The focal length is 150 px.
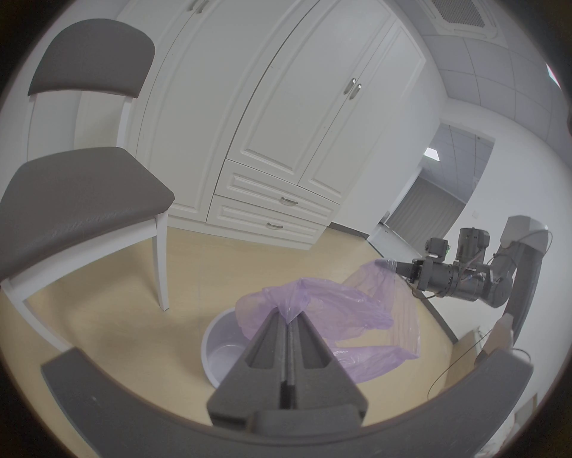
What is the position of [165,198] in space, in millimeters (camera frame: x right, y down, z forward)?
(-219, -57, 234)

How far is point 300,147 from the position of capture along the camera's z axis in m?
0.70

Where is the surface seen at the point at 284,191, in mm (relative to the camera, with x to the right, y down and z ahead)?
(-5, -211, 826)

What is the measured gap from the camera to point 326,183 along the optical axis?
889 mm

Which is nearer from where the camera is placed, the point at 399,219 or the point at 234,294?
the point at 234,294

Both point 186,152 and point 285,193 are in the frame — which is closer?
point 186,152

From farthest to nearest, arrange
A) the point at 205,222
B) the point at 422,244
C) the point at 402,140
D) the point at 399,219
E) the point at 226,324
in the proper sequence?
the point at 399,219
the point at 422,244
the point at 402,140
the point at 205,222
the point at 226,324

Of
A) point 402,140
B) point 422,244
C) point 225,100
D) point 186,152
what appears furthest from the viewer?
point 422,244

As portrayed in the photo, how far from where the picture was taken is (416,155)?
1.70 metres

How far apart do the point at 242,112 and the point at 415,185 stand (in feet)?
24.32

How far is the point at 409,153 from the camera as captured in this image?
5.380ft

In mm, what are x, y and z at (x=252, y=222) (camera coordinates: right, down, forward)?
(-195, -42, 891)

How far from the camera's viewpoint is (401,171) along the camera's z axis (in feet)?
5.89

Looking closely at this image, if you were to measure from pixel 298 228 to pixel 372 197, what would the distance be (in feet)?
4.81

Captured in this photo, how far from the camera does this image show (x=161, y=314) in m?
0.40

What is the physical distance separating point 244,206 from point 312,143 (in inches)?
18.97

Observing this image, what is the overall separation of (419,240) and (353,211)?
5.11m

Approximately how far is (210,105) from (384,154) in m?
1.86

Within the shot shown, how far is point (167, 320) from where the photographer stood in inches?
15.49

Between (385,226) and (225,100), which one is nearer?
(225,100)

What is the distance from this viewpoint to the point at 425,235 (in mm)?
4569

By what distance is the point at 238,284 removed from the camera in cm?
67.7

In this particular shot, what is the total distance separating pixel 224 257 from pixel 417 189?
743.5 centimetres
